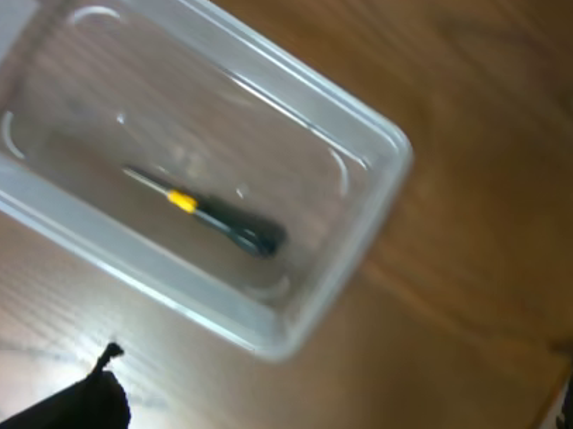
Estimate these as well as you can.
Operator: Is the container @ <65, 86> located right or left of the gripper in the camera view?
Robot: Left
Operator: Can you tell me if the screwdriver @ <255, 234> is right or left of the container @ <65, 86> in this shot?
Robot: Right
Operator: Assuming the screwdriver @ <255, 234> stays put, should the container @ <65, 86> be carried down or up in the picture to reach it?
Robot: Down
